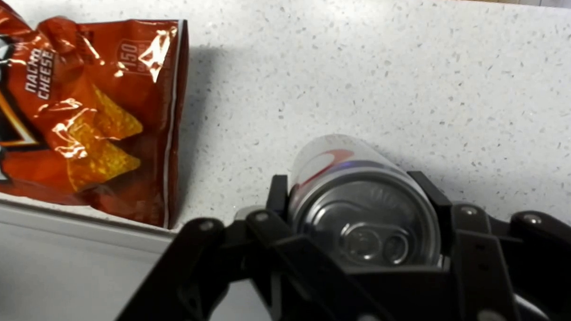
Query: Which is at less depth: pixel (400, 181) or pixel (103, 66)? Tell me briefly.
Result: Pretty sure it's pixel (400, 181).
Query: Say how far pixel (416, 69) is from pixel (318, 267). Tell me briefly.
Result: Straight line: 167 millimeters.
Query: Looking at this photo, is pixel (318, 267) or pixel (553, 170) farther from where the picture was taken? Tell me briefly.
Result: Pixel (553, 170) is more distant.
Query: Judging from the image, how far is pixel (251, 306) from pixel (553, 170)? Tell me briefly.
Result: Straight line: 220 millimeters.
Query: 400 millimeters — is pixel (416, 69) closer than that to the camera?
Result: yes
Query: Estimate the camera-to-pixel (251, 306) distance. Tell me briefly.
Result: 247 millimeters, roughly.
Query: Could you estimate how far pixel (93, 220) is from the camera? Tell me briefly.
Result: 241 millimeters.
